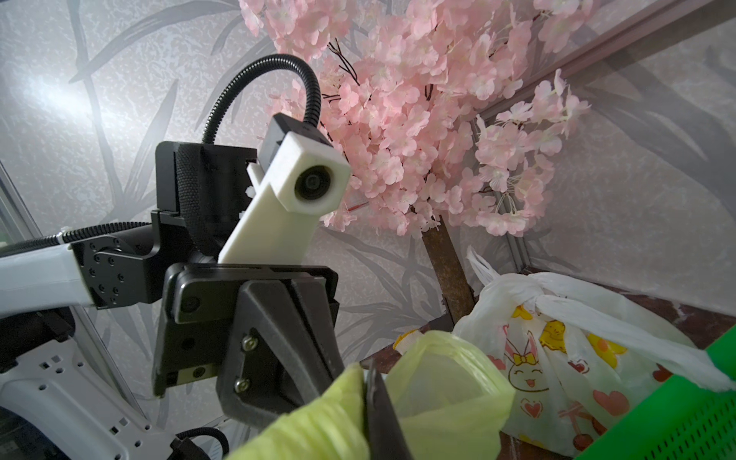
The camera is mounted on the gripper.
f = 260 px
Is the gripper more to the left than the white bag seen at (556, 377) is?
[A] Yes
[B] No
[A]
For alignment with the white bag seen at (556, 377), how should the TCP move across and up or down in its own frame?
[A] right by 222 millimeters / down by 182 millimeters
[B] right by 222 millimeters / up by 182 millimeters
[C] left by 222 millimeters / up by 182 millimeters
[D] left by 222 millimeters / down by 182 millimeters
[A]
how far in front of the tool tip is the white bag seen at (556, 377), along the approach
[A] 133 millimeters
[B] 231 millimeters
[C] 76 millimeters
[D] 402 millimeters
[A]
